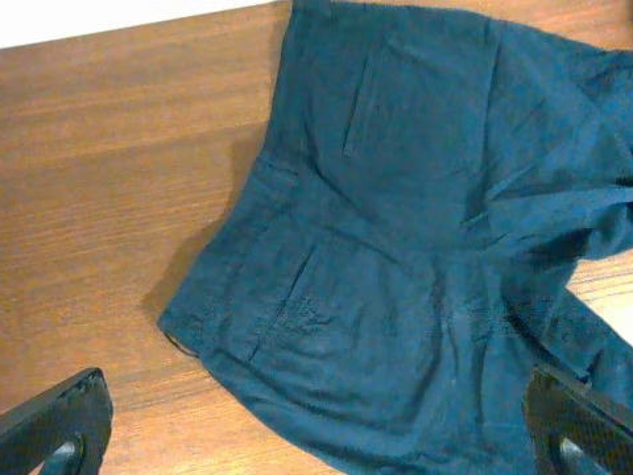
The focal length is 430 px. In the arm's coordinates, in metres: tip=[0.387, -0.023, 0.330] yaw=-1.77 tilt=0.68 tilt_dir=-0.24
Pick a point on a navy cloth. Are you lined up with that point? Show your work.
Navy cloth: at (470, 162)
Spot straight below the gripper: (305, 346)
Error right in the image: about 0.177 m
Error up in the image: about 0.198 m
Image right, in the arm's axes = (cos(yaw), sin(yaw)) = (cos(-1.77), sin(-1.77)) = (-0.198, -0.980)
Image up, in the arm's axes = (-sin(yaw), cos(yaw)) = (0.980, -0.198)
Move = error right * image right + error up * image up = 0.177 * (-0.198, -0.980) + 0.198 * (0.980, -0.198) = (0.159, -0.213) m
Target = tip + move = (0.387, -0.023) + (0.159, -0.213) = (0.546, -0.236) m
Distance to move = sqrt(0.159^2 + (-0.213)^2) = 0.266 m
Lined up (within 0.02 m)? 0.266 >= 0.02, so no
